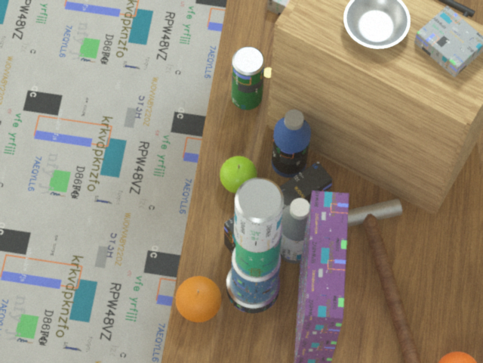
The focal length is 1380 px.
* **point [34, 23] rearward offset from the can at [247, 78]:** 3.7ft
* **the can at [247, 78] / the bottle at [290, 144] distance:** 0.5ft
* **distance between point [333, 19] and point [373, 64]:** 0.3ft
